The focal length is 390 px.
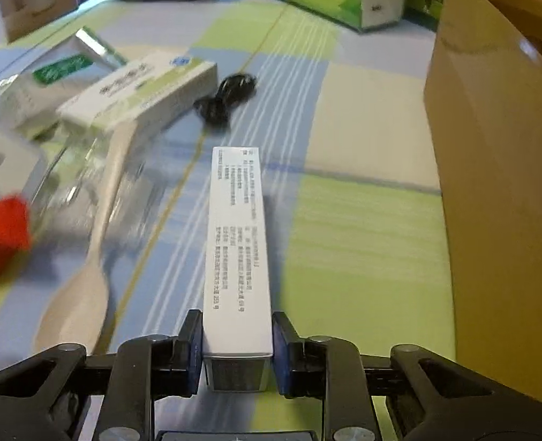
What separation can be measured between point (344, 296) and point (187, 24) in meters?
0.39

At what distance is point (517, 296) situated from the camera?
129 mm

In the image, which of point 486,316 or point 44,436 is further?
point 486,316

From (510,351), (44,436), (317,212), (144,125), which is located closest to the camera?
(44,436)

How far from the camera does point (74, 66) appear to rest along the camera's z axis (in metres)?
0.30

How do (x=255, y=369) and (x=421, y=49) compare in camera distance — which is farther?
(x=421, y=49)

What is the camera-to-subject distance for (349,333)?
0.19m

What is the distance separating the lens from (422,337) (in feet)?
0.62

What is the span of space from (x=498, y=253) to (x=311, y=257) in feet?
0.34

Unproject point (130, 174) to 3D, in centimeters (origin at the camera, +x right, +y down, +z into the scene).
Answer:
(-9.6, -3.2, 26.2)

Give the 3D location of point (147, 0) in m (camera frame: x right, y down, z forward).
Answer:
(-0.177, -0.327, 0.513)

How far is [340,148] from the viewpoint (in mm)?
290

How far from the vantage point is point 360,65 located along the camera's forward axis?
0.39 meters

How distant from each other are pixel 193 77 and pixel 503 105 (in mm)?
231

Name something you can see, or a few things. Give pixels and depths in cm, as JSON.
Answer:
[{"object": "open cardboard box", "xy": [532, 187], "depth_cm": 12.8}, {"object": "long white carton", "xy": [238, 241], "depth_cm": 15.8}]

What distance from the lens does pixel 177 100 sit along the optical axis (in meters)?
0.30

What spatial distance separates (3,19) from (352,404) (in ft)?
1.92

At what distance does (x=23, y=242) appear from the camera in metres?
0.18
